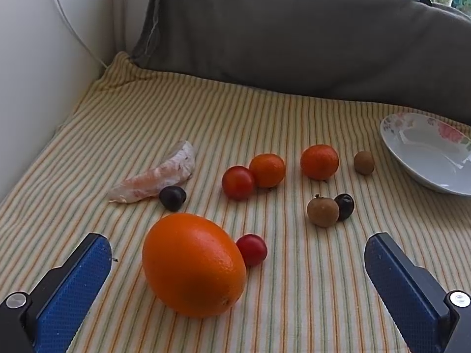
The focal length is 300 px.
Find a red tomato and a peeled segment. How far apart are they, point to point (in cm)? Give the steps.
Red tomato: at (237, 179), depth ≈ 27.5 cm
Peeled segment: at (174, 170), depth ≈ 28.1 cm
Difference in the image plane ≈ 6.0 cm
Depth difference = 28.1 - 27.5 = 0.6 cm
Distance = sqrt(difference in the image plane^2 + depth difference^2) = sqrt(6.0^2 + 0.6^2) = 6.0 cm
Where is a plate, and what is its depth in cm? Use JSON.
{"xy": [439, 157], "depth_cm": 35.3}
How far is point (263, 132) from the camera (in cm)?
37.7
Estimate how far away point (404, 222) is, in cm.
26.3
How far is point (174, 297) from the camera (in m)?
0.159
